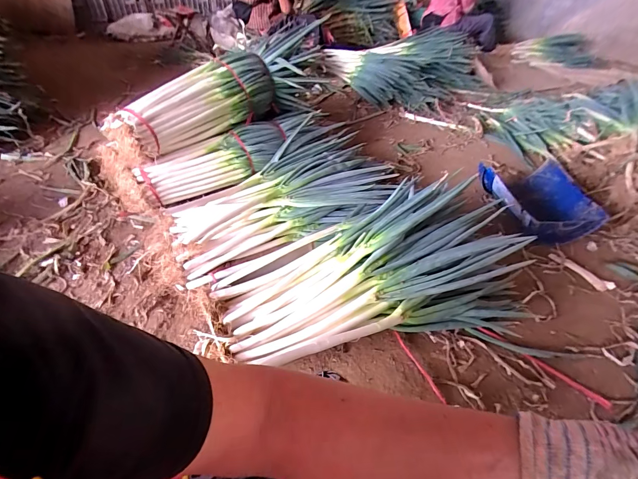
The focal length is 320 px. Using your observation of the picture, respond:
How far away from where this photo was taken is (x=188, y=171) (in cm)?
128.5

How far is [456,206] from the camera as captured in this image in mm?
1023

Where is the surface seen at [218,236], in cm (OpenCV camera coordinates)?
(-34.6, -0.9, 111.4)

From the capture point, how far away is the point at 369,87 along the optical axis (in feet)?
8.499

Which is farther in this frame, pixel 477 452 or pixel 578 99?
pixel 578 99

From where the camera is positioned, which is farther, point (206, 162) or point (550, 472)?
point (206, 162)

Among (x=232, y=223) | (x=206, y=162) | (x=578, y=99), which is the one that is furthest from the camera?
(x=578, y=99)

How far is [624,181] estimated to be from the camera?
1434mm

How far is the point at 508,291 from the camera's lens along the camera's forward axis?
1.029 meters

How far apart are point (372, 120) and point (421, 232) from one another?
4.563 feet

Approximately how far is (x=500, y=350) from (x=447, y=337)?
14.2cm

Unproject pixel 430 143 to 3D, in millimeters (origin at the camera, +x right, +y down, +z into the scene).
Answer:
(628, -539, 1826)

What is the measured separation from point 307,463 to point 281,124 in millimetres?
1383

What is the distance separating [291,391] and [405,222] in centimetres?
67.8

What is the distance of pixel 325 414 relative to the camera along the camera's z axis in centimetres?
27.9

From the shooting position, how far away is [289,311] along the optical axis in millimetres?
795

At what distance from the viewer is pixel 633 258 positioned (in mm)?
1226

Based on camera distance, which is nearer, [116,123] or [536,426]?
[536,426]

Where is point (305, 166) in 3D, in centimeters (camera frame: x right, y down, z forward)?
(-5.4, -29.1, 129.6)

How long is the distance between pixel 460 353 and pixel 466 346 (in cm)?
3.1

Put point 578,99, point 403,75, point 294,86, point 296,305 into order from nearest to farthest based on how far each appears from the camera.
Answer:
point 296,305 → point 294,86 → point 578,99 → point 403,75

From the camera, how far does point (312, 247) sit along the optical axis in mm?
945

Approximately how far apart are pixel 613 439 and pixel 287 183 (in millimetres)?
1074
